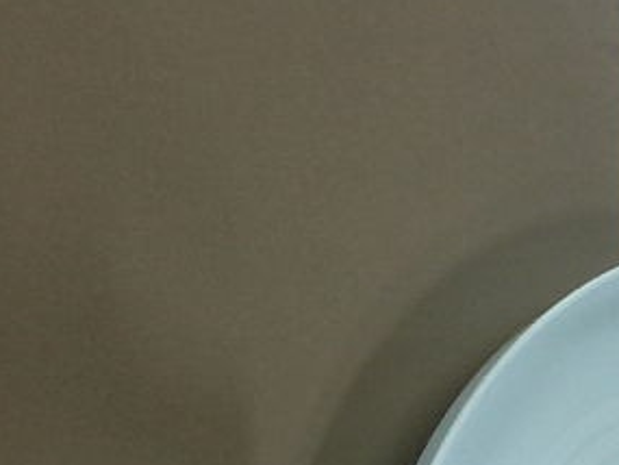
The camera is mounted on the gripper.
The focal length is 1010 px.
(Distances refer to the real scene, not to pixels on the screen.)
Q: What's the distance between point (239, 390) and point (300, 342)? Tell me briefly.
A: roughly 1.6 centimeters
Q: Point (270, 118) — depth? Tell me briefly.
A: 21.4 centimeters or so.
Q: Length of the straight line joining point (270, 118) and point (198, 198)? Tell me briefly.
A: Around 2.3 centimeters, point to point.
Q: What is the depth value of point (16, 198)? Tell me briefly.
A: Around 19.4 centimeters.
